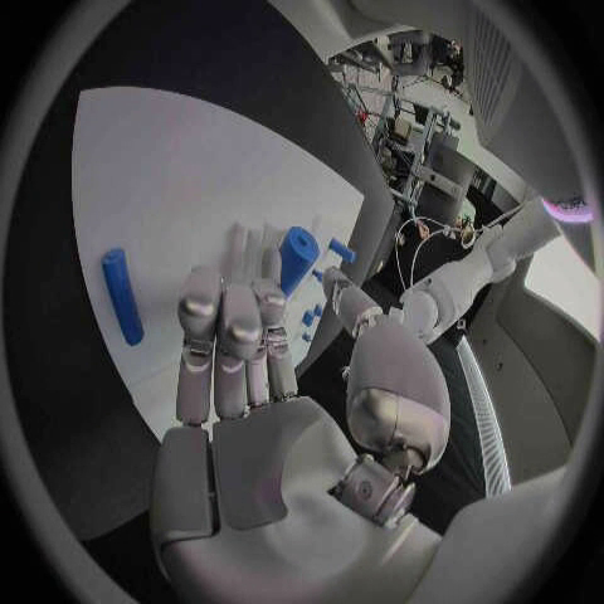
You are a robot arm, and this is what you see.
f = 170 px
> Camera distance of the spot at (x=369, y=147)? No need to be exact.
0.23 m from the camera.
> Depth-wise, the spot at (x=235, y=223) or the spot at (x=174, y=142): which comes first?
The spot at (x=174, y=142), it seems.
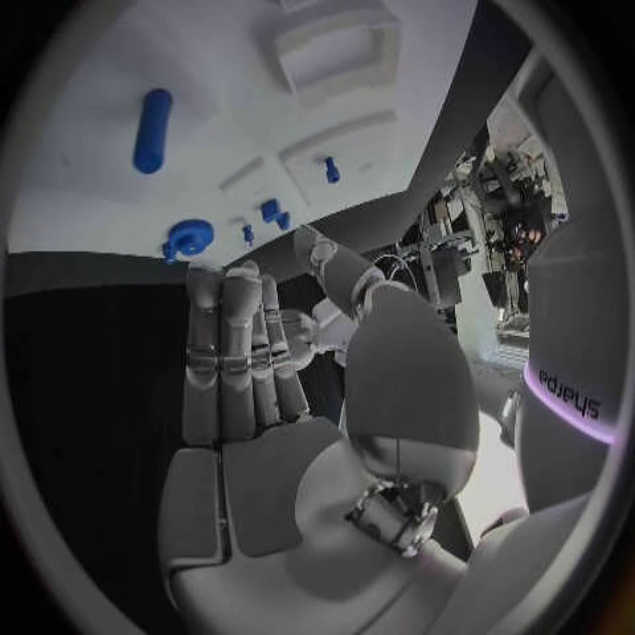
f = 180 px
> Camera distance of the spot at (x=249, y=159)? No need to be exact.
0.13 m from the camera.
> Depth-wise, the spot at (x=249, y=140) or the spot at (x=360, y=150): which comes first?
The spot at (x=249, y=140), it seems.
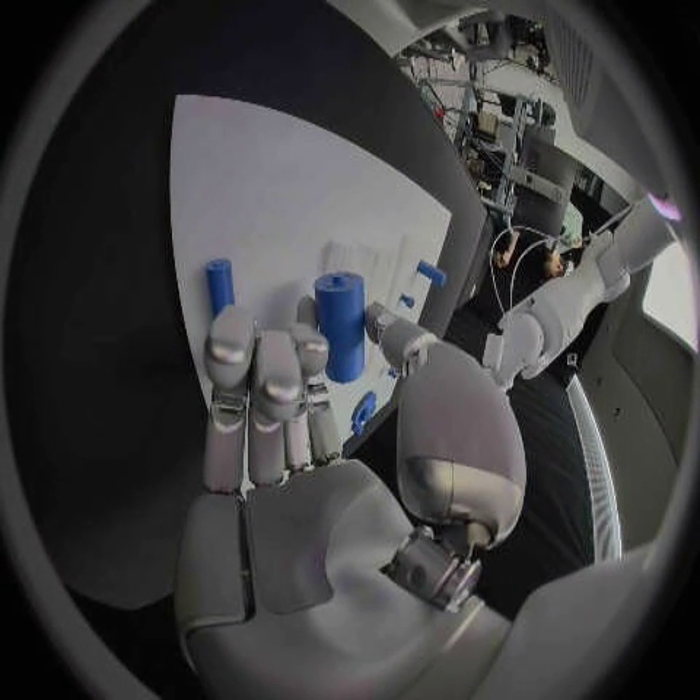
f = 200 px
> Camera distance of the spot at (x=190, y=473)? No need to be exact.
0.14 m from the camera.
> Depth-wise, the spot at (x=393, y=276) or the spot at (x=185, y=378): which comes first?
The spot at (x=185, y=378), it seems.
